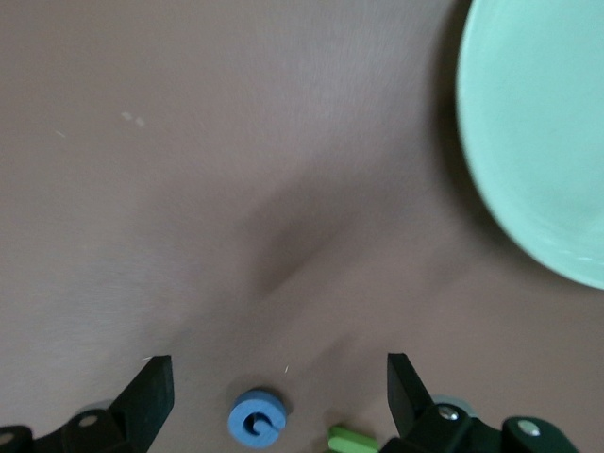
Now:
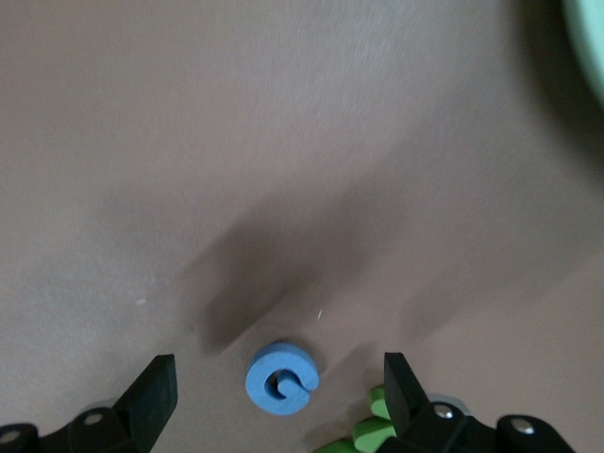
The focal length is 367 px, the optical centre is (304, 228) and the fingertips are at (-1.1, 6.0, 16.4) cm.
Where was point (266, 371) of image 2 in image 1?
[244, 413]
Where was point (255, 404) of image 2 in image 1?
[235, 438]
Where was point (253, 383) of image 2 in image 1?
[234, 422]
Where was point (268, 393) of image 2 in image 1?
[245, 430]
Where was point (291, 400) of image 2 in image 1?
[263, 436]
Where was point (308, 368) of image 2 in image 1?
[277, 412]
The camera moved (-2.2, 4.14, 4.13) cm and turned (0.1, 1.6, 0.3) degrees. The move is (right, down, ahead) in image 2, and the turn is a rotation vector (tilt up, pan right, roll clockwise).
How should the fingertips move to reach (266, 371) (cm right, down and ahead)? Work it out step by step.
In image 1: (244, 413)
Lens distortion: small
With the camera's turn undone = (244, 413) rotated by (-0.1, -1.6, -0.3) degrees = (234, 415)
Disparity in y = 415 - 371 = 44 px
Pixels from centre = 415 - 228 = 187 px
Depth = (focal length × move down - pixels from centre × move ahead) / disparity = (367 × 4.14 - 187 × 4.13) / 44 = (1519.38 - 772.31) / 44 = 747.07 / 44 = 17.0 cm
Right of the camera = (x - centre x) × depth / focal length = (266 - 304) × 17.0 / 367 = -1.8 cm
Down from the camera = (y - centre y) × depth / focal length = (371 - 228) × 17.0 / 367 = 6.6 cm
Offset = (right, down, depth) - fingertips = (-1.8, 6.6, 17.0) - (-1.1, 6.0, 16.4) = (-0.7, 0.6, 0.6) cm
Is that point where the fingertips would close? maybe
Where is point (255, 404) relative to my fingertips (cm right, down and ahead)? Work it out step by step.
In image 1: (235, 438)
Lens distortion: small
With the camera's turn undone = (235, 438) rotated by (-0.1, -1.6, -0.3) degrees = (225, 440)
Disparity in y = 440 - 404 = 36 px
Pixels from centre = 440 - 228 = 212 px
Depth = (focal length × move down - pixels from centre × move ahead) / disparity = (367 × 4.14 - 212 × 4.13) / 36 = (1519.38 - 875.56) / 36 = 643.82 / 36 = 17.9 cm
Right of the camera = (x - centre x) × depth / focal length = (255 - 304) × 17.9 / 367 = -2.4 cm
Down from the camera = (y - centre y) × depth / focal length = (404 - 228) × 17.9 / 367 = 8.6 cm
Offset = (right, down, depth) - fingertips = (-2.4, 8.6, 17.9) - (-1.1, 6.0, 16.4) = (-1.3, 2.6, 1.5) cm
Is that point where the fingertips would close? no
